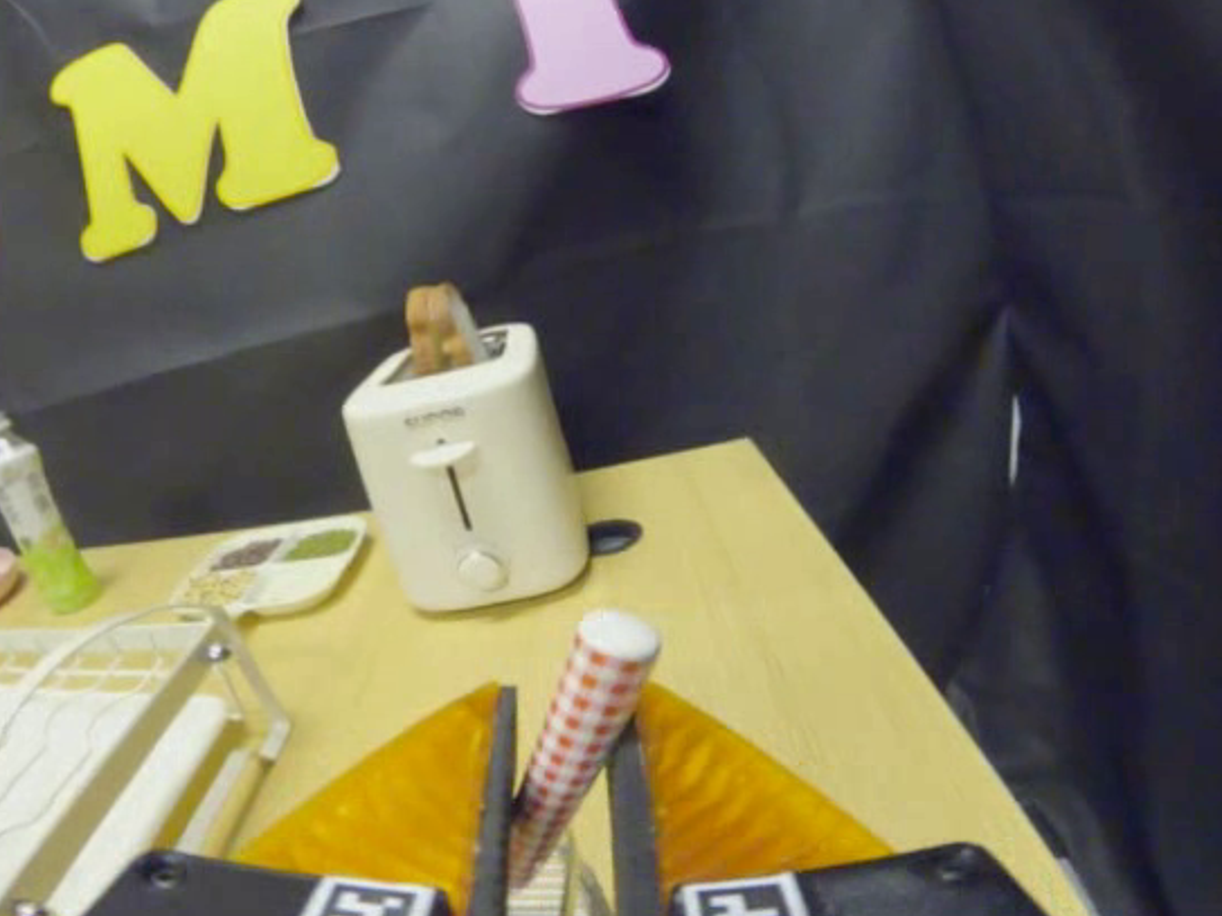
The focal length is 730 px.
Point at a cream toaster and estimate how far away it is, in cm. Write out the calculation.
Pixel: (451, 435)
Edge pixels: (370, 500), (565, 445)
Apparent size = √((565 - 370)² + (500 - 445)²) = 203 px
Physical size ≈ 12.4 cm
Distance = focal length × physical size / apparent size = 730 × 12.4 / 203 = 44.6 cm
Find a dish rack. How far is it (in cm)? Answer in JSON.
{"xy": [91, 784], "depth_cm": 18.0}
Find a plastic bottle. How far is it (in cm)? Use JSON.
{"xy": [12, 469], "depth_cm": 49.2}
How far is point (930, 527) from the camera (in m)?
0.770
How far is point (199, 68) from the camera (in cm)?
67.2
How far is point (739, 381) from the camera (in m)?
0.756
